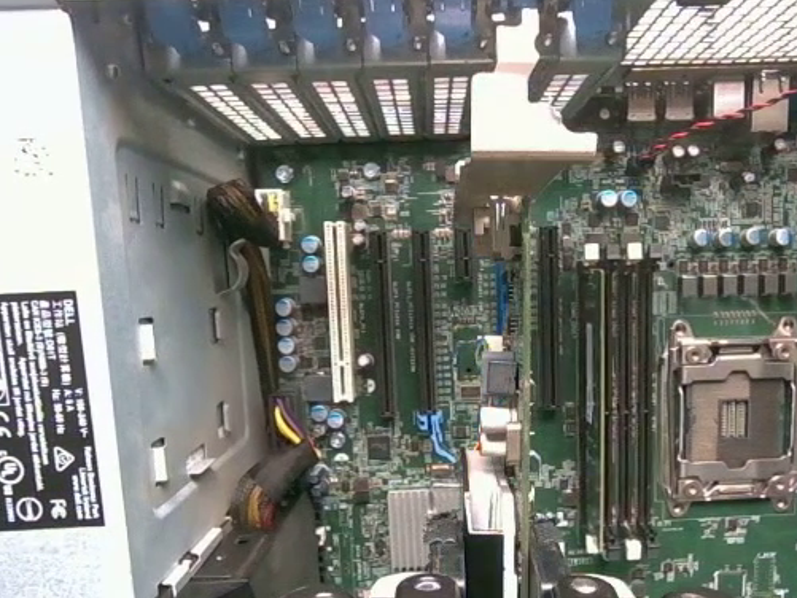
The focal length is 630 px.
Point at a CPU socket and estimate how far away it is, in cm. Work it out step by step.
Location: (732, 388)
Edges: (733, 339), (736, 498)
Size in pixels = √((736 - 733)² + (498 - 339)²) = 159 px
Real size ≈ 8.3 cm
Distance = focal length · real size / size in pixels = 630 · 8.3 / 159 = 32.9 cm
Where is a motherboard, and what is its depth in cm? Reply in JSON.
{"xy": [710, 439], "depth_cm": 32.0}
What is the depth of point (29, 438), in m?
0.166
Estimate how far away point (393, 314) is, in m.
0.308
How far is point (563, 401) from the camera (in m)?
0.317
